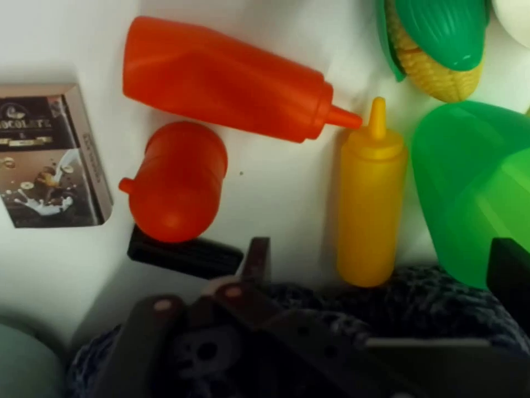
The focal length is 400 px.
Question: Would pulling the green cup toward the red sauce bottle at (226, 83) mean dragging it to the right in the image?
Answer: no

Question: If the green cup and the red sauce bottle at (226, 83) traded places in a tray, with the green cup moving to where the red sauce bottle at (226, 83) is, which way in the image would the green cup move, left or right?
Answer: left

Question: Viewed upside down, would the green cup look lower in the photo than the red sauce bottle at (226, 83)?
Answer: no

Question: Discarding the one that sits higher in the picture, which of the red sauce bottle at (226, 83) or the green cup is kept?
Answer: the green cup

